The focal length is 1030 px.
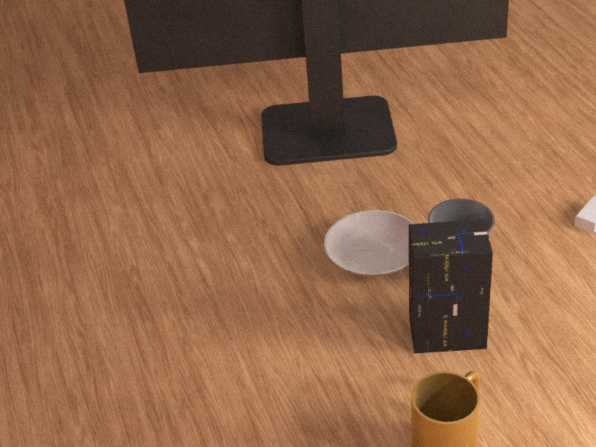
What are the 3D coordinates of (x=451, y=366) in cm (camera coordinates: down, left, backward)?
(18.3, -19.7, -132.0)

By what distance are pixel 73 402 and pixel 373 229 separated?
500 mm

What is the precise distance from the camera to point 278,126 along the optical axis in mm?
1751

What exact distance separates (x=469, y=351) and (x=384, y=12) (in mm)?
568

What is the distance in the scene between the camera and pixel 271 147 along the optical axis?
170.5 cm

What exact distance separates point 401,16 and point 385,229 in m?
0.345

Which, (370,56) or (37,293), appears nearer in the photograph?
(37,293)

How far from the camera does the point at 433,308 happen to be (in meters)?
1.290

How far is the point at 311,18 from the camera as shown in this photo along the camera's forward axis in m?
1.574

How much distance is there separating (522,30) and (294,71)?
1.452 feet

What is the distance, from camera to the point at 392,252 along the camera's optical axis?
1492 millimetres

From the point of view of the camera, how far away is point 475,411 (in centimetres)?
114.1

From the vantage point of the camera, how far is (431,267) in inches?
49.01

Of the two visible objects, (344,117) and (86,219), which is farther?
(344,117)

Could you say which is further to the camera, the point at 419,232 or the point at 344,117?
the point at 344,117

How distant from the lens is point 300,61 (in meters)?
1.929

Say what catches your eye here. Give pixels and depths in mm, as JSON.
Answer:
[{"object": "box", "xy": [449, 285], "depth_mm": 1265}, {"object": "mug", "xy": [445, 406], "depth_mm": 1224}]

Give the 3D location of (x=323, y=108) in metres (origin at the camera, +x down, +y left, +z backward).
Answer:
(-0.187, -0.042, -1.679)
